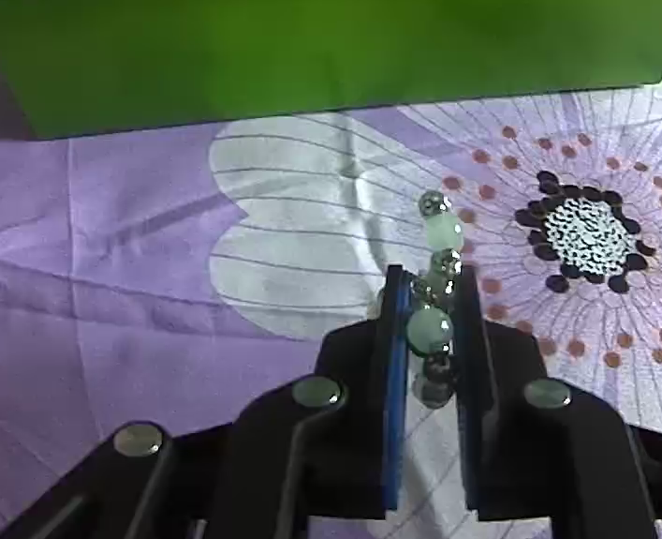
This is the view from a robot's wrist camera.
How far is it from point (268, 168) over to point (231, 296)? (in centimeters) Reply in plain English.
Measured in 3D, the distance from point (268, 168) to point (231, 296) is 5 cm.
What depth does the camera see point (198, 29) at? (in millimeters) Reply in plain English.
From the lens, point (198, 29) is about 163 mm away.
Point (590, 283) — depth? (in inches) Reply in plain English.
Point (590, 283) has a depth from the camera of 7 in.
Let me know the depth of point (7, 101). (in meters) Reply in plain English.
Along the camera's viewing axis, point (7, 101) is 0.21 m out.
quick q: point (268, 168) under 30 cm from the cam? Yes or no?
Yes
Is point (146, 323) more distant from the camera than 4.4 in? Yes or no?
Yes
